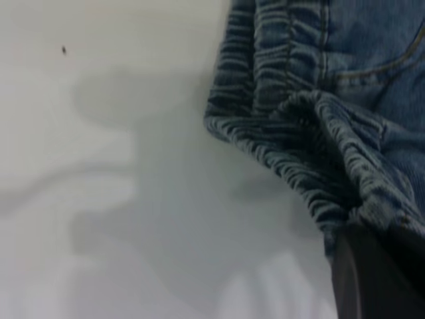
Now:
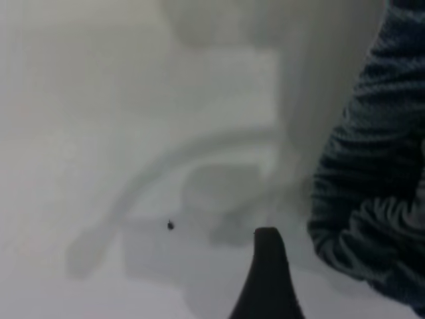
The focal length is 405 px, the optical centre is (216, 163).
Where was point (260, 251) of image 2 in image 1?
on the gripper
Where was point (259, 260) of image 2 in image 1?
on the gripper
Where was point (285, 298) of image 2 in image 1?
on the gripper
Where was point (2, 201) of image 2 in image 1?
out of view
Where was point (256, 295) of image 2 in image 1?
on the gripper
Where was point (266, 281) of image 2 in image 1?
on the gripper
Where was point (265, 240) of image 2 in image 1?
on the gripper
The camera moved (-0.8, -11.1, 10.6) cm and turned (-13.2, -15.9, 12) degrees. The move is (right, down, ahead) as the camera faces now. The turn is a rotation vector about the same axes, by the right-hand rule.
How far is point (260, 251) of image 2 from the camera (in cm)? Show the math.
Same point in image 1: it moves with the camera, so can't triangulate
Depth by eye ≈ 11.0 cm
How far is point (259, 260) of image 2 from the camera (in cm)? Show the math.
Same point in image 1: it moves with the camera, so can't triangulate
Depth by eye ≈ 10.5 cm
